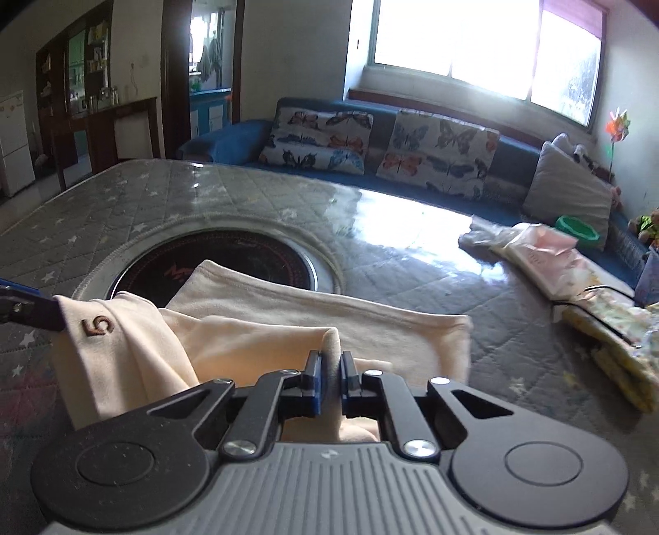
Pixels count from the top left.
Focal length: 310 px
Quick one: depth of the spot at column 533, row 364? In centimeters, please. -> Roughly 25.0 centimeters.
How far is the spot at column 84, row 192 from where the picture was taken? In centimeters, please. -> It's about 50.2 centimeters away.
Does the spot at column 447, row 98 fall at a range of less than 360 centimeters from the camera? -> yes
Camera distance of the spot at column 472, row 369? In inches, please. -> Somewhere near 9.6 inches.
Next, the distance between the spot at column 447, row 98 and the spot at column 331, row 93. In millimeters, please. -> Somewhere around 961 millimeters.
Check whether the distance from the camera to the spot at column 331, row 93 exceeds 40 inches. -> yes
